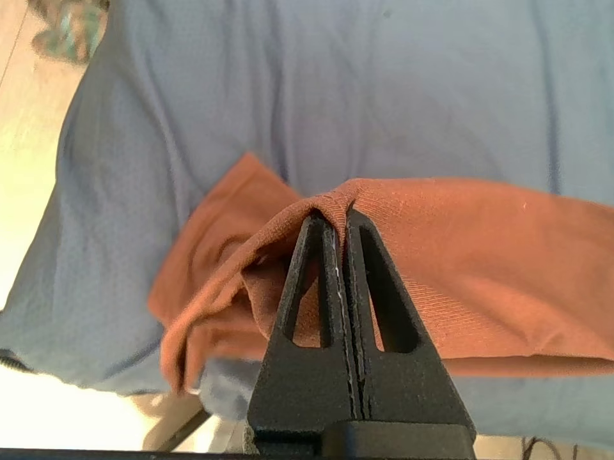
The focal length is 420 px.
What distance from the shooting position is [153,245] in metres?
0.420

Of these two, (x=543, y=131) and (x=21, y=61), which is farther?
(x=21, y=61)

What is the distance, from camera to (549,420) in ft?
1.915

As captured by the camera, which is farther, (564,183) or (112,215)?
(564,183)

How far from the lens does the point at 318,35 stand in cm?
54.6

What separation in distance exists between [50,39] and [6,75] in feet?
0.434

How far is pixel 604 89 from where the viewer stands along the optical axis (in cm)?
72.2

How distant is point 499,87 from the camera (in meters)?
0.629

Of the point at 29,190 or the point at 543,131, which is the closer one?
the point at 543,131

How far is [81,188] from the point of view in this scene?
0.427 m

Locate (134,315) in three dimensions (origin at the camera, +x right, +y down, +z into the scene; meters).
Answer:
(-0.171, 0.085, 0.411)

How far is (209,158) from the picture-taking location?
452mm

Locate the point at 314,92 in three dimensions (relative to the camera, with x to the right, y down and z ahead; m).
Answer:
(0.010, -0.170, 0.524)

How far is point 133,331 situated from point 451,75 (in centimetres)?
52.7

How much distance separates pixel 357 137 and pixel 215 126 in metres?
0.180

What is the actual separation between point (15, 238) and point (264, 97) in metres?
0.703

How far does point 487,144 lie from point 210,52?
394mm

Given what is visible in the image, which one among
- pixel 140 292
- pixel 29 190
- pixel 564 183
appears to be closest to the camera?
pixel 140 292

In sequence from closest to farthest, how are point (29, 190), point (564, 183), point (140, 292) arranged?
point (140, 292)
point (564, 183)
point (29, 190)

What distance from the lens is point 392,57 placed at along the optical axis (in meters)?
0.569

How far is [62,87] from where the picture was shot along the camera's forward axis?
37.92 inches

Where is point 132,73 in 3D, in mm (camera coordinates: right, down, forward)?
(-186, -167, 445)

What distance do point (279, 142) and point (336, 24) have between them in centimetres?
18.5
